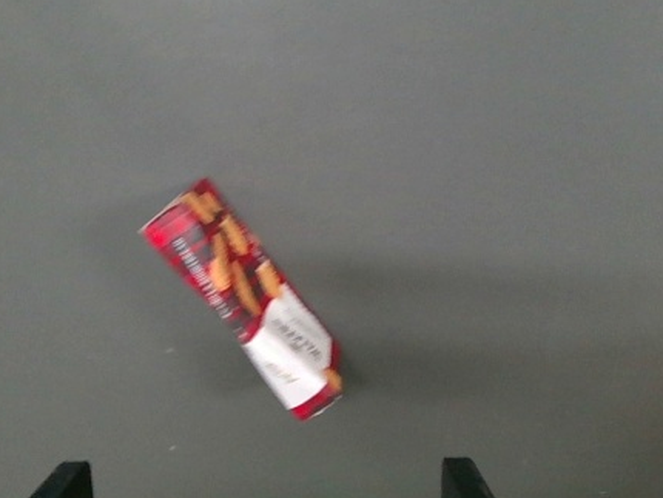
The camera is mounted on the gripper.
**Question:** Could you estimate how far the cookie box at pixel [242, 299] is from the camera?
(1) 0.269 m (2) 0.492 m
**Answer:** 2

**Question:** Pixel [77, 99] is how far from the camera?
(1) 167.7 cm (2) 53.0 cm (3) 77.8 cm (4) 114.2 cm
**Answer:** 2

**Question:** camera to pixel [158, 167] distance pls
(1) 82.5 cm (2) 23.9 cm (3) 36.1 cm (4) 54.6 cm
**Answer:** 4

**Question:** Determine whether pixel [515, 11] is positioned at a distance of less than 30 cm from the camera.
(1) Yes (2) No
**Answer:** 2

